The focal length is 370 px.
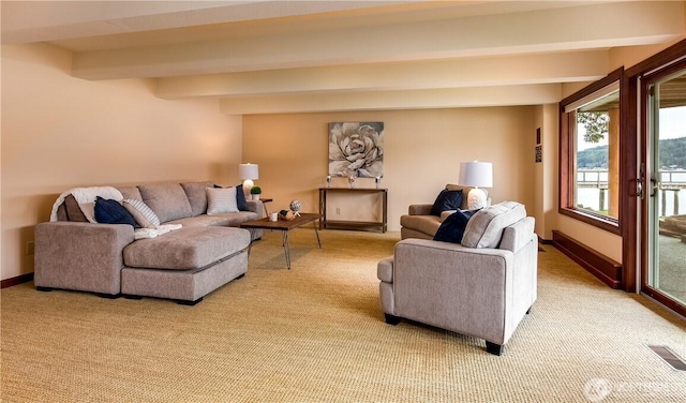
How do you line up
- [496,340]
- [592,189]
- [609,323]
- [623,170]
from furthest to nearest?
[592,189] > [623,170] > [609,323] > [496,340]

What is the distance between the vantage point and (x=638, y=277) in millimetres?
3371

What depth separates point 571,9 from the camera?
295 centimetres

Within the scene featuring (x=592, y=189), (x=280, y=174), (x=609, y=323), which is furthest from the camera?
(x=280, y=174)

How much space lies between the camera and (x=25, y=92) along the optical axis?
364 cm

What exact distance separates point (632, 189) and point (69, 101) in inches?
228

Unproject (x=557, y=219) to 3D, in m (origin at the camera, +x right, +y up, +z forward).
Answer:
(3.14, -0.26, 5.41)

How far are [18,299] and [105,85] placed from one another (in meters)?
2.66

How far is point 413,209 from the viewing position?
18.0 ft

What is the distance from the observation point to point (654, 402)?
1.78m

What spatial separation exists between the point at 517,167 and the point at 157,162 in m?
5.72

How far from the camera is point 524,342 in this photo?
2395mm

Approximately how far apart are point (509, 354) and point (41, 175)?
4550 mm

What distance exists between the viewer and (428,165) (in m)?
6.62

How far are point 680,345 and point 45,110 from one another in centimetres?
573

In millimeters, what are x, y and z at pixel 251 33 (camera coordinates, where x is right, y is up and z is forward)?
(-869, 1591, 3518)

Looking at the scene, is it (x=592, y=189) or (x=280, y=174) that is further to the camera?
(x=280, y=174)

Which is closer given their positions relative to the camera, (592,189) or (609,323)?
(609,323)

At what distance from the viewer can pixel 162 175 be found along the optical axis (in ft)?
18.0

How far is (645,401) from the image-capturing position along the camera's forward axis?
179 cm

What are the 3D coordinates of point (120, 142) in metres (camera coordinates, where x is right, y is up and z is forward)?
(-2.84, 0.76, 4.74)

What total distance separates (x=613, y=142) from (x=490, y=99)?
5.82 feet
